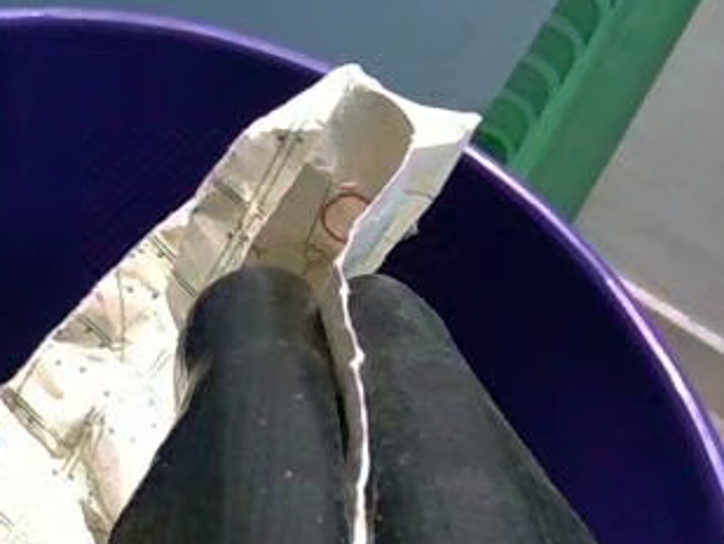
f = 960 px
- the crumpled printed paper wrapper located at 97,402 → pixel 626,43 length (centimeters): 62.1
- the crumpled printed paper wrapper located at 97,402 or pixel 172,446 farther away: crumpled printed paper wrapper located at 97,402
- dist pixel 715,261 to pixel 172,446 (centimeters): 115.9
